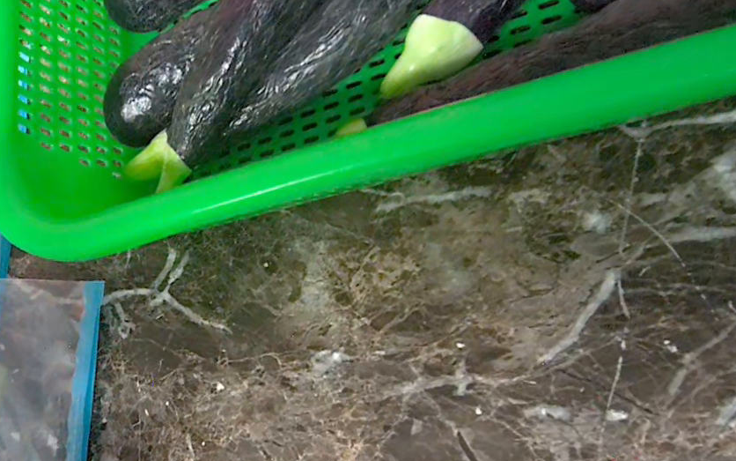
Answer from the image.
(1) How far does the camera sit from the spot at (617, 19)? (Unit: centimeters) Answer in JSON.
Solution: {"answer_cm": 25.5}
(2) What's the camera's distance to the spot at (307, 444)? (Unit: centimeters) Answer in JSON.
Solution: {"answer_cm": 27.2}
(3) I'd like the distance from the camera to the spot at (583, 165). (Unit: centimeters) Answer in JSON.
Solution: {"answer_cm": 28.4}
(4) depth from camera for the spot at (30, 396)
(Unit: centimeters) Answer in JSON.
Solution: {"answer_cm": 30.6}
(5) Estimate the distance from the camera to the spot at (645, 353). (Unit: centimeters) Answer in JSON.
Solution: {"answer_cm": 26.0}
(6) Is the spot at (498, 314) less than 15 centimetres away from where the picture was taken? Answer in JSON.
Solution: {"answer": false}
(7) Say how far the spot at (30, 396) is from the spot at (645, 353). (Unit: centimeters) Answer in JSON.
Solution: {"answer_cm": 30.2}
